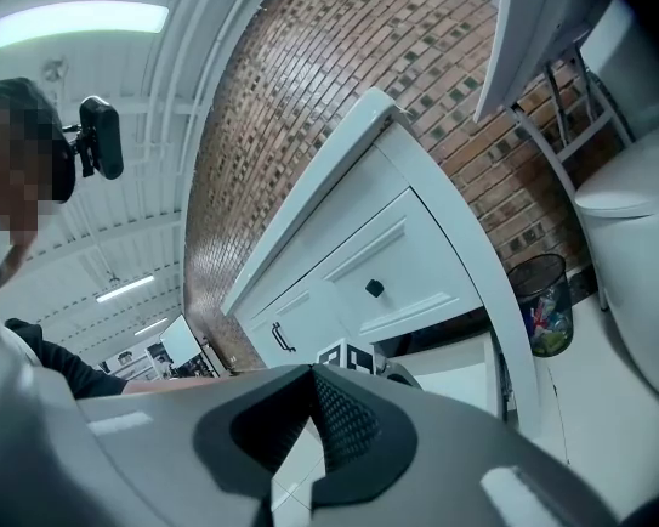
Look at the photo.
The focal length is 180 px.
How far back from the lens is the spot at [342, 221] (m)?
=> 0.346 m
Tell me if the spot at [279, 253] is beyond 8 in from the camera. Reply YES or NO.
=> YES
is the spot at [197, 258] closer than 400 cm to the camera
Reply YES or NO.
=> YES
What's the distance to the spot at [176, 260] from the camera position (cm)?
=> 301.4 cm
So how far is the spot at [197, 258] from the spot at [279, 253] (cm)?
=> 252.4 cm
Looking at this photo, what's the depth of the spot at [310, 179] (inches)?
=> 12.4 in
